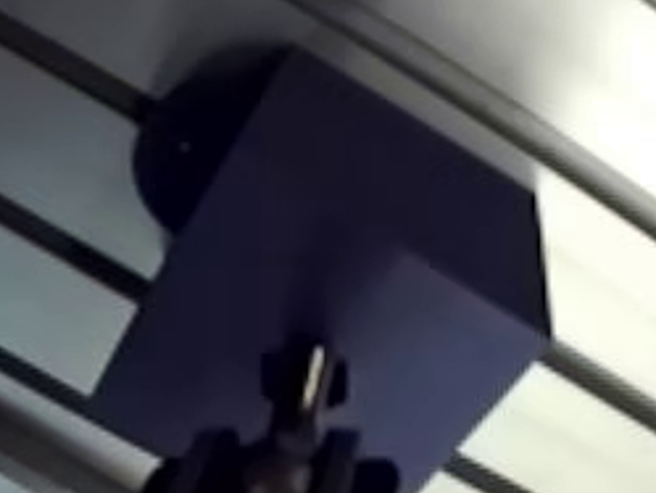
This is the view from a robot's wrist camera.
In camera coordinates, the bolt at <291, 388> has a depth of 196 mm.
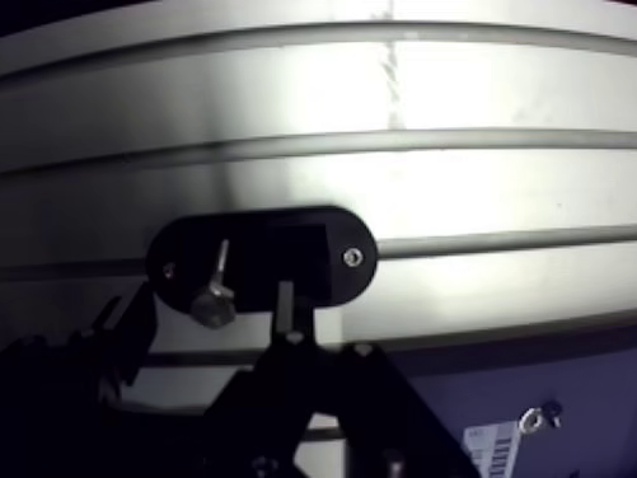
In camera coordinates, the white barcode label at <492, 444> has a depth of 245 mm.
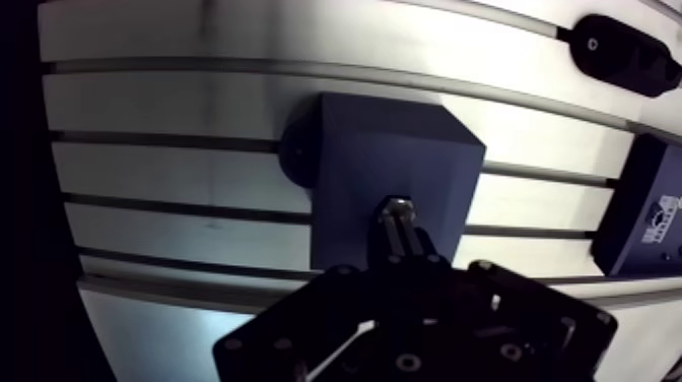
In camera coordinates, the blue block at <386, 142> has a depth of 164 mm.
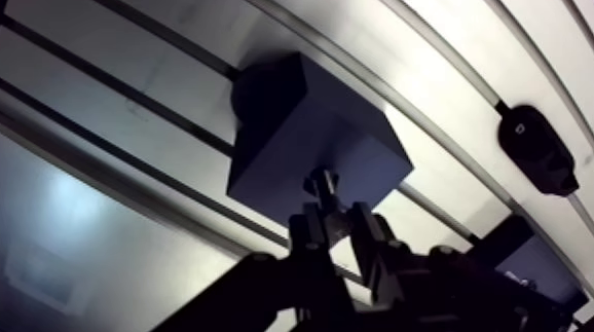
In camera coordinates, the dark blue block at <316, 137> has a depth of 197 mm.
